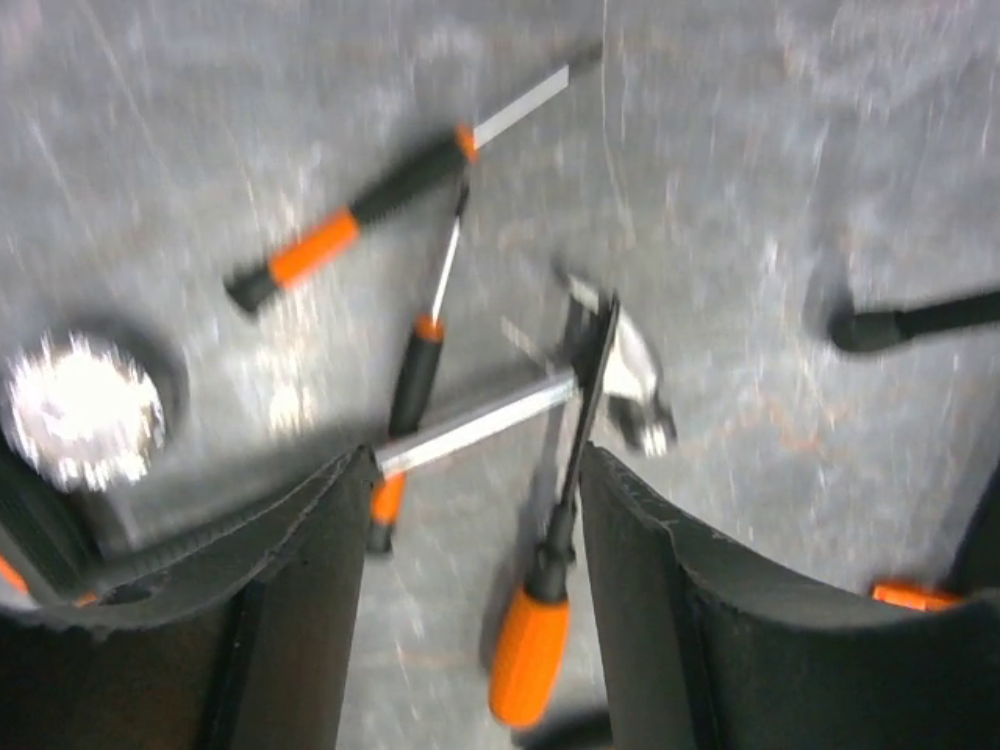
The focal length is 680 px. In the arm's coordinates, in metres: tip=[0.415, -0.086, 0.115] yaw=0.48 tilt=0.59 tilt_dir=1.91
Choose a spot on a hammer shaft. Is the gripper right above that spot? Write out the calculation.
Hammer shaft: at (483, 424)
Spot straight below the gripper: (451, 346)
Gap right in the picture ≈ 0.010 m
Gap up in the picture ≈ -0.024 m
Picture right, in the arm's axes = (cos(yaw), sin(yaw)) = (cos(0.48), sin(0.48)) = (0.887, 0.462)
Picture up, in the arm's axes = (-sin(yaw), cos(yaw)) = (-0.462, 0.887)
Move = gap right * picture right + gap up * picture up = 0.010 * (0.887, 0.462) + (-0.024) * (-0.462, 0.887) = (0.020, -0.017) m
Target = tip + move = (0.415, -0.086) + (0.020, -0.017) = (0.435, -0.103) m
Distance to move = sqrt(0.020^2 + (-0.017)^2) = 0.026 m
Lined up (within 0.02 m)? 0.026 >= 0.02, so no
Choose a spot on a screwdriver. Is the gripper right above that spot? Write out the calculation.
Screwdriver: at (538, 641)
Spot straight below the gripper: (451, 346)
Gap right in the picture ≈ 0.031 m
Gap up in the picture ≈ -0.115 m
Picture right, in the arm's axes = (cos(yaw), sin(yaw)) = (cos(0.48), sin(0.48)) = (0.887, 0.462)
Picture up, in the arm's axes = (-sin(yaw), cos(yaw)) = (-0.462, 0.887)
Move = gap right * picture right + gap up * picture up = 0.031 * (0.887, 0.462) + (-0.115) * (-0.462, 0.887) = (0.081, -0.088) m
Target = tip + move = (0.415, -0.086) + (0.081, -0.088) = (0.496, -0.174) m
Distance to move = sqrt(0.081^2 + (-0.088)^2) = 0.120 m
Lined up (within 0.02 m)? 0.120 >= 0.02, so no
